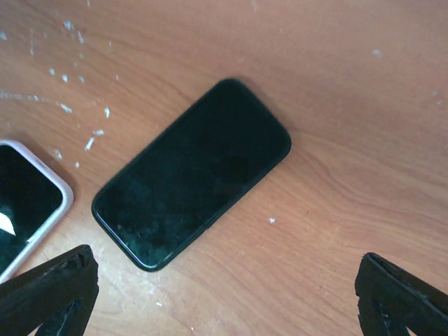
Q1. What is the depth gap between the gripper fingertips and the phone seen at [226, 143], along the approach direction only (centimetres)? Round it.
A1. roughly 12 centimetres

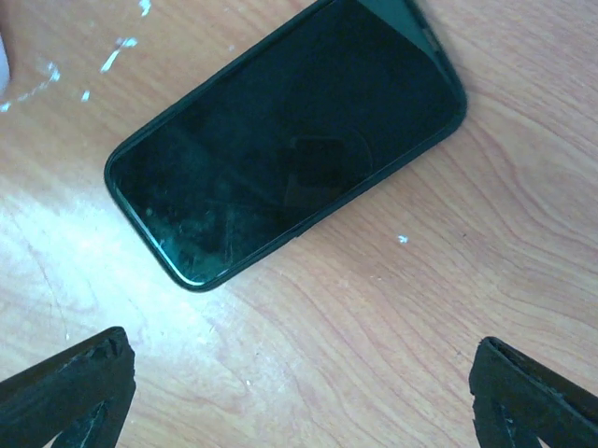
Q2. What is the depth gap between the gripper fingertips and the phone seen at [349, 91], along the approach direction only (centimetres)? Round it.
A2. roughly 9 centimetres

